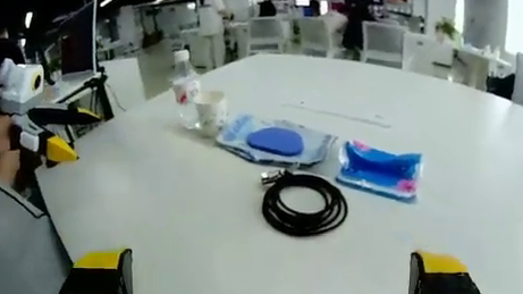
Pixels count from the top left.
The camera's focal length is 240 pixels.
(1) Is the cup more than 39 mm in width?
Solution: Yes.
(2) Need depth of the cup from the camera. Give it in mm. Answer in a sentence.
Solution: The camera sees the cup at a depth of 467 mm.
